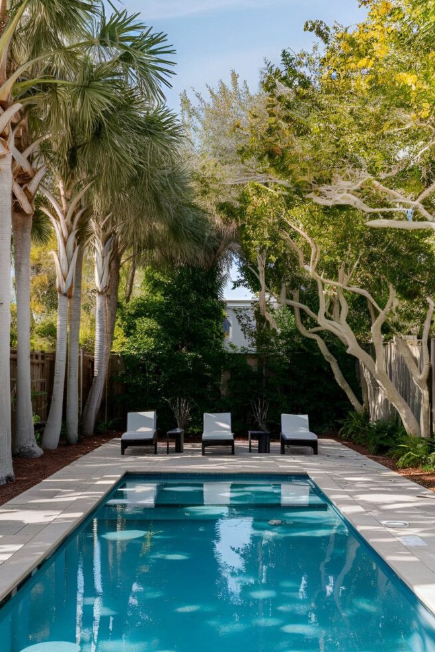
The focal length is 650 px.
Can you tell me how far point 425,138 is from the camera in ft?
28.4

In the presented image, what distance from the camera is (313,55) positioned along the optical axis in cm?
1030

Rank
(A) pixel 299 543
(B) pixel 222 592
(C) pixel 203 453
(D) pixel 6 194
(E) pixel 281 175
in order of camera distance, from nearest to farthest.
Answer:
(B) pixel 222 592 → (A) pixel 299 543 → (D) pixel 6 194 → (E) pixel 281 175 → (C) pixel 203 453

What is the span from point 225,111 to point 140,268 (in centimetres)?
613

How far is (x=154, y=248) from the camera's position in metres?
15.5

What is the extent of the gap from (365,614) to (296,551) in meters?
1.75

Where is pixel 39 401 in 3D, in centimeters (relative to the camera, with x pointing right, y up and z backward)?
(-386, -164, -1418)

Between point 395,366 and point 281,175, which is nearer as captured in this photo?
point 281,175

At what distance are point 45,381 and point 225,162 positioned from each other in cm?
812

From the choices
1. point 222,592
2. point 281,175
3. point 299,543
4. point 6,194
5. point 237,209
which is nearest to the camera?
point 222,592

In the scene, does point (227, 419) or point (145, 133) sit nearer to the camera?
point (145, 133)

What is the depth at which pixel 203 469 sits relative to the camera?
10781mm

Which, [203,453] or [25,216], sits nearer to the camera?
[25,216]

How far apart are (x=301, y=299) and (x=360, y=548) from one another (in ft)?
36.9

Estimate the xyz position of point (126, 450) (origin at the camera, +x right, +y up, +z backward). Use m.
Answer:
(-1.85, -2.55, -13.28)

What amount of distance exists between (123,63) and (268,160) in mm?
2697

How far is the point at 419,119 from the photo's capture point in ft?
28.0

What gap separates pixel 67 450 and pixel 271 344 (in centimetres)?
585

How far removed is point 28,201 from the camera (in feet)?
35.4

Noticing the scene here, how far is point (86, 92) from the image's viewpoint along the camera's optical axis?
913 cm

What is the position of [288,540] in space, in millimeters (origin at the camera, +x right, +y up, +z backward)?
(757, -2288, -6931)

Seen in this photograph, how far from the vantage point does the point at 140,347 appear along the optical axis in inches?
628

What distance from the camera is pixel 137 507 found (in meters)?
8.47
